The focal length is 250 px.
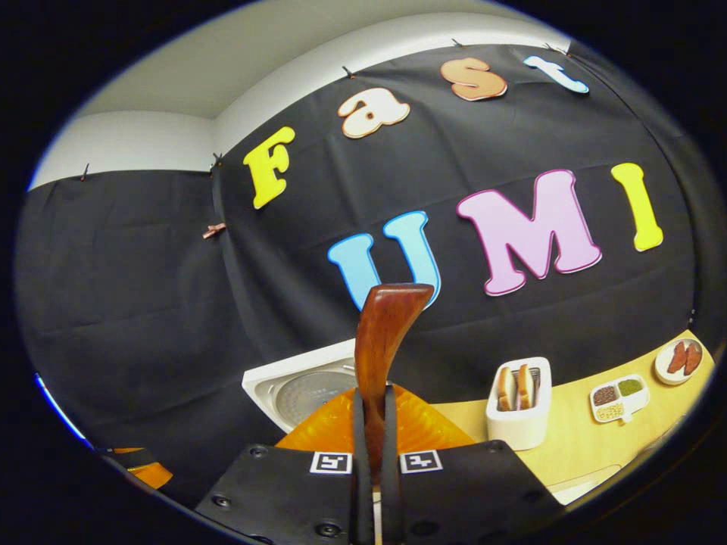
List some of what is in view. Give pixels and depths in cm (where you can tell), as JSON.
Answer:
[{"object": "cooker lid", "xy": [295, 387], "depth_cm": 34.9}, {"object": "dish", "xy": [613, 397]}, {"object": "holder", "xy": [518, 412], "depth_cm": 29.6}]

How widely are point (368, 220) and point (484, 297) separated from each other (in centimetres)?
41.2

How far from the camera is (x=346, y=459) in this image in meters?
0.060

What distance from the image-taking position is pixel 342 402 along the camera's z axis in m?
0.111

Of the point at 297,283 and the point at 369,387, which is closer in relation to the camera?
the point at 369,387

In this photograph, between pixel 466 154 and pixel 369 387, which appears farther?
pixel 466 154

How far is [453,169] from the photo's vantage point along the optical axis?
23.06 inches

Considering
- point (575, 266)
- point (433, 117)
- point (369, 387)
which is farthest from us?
point (433, 117)

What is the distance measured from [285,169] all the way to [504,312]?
91.8 centimetres

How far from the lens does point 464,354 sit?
62.5 cm

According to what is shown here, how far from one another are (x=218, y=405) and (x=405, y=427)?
1.024 metres

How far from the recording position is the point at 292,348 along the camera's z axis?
2.970 feet

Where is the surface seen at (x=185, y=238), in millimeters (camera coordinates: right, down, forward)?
(-877, -194, 955)

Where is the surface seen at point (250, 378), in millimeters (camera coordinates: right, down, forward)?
(-177, 185, 314)

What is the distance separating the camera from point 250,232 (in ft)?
3.042

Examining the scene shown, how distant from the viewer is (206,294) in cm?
94.2

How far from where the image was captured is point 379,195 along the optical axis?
68.4 cm

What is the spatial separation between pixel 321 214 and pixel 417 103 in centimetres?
53.7
